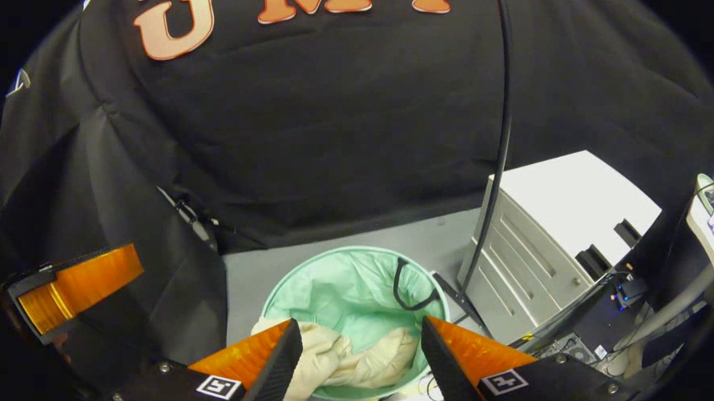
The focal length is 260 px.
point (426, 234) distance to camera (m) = 1.050
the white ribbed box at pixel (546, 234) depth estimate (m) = 0.448
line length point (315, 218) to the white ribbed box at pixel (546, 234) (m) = 0.845
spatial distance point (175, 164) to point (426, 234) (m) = 1.070
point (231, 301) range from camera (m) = 0.963
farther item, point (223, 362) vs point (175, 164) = point (175, 164)
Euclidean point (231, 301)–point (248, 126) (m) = 0.835
